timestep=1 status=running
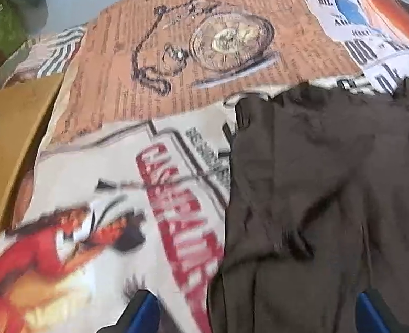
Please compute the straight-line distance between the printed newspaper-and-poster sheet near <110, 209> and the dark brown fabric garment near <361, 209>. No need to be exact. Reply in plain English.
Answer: ~8 inches
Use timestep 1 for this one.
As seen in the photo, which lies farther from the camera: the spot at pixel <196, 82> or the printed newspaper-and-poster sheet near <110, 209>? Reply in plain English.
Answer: The farther one is the spot at pixel <196, 82>.
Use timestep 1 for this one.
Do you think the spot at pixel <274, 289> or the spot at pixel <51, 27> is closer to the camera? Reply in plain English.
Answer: Closer: the spot at pixel <274, 289>
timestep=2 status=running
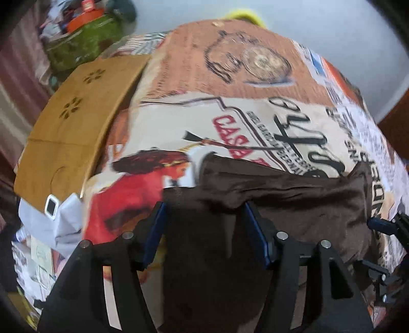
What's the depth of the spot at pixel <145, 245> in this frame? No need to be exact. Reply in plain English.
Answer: The spot at pixel <145, 245> sits about 3 inches away.
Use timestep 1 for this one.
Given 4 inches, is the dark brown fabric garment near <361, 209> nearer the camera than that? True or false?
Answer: false
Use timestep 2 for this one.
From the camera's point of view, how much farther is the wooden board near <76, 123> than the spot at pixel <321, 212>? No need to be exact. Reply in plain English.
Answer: by 6 inches
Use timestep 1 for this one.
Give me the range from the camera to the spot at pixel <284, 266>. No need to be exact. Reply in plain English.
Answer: 7 inches from the camera.
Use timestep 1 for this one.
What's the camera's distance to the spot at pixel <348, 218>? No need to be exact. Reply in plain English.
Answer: Depth: 8 inches.
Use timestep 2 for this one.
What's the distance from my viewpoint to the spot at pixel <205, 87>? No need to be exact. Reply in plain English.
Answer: Maybe 11 inches.
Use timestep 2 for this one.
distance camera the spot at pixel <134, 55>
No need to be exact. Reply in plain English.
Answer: Estimated at 15 inches.
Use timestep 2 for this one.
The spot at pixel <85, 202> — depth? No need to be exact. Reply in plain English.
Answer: Maybe 5 inches.
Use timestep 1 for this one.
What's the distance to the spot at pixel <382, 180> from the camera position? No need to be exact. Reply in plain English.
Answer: Estimated at 8 inches.
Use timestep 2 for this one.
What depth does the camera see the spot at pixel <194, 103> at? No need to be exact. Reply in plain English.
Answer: I'd estimate 10 inches.
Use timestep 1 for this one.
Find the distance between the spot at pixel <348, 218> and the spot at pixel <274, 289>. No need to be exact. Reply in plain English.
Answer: Straight line: 3 inches.
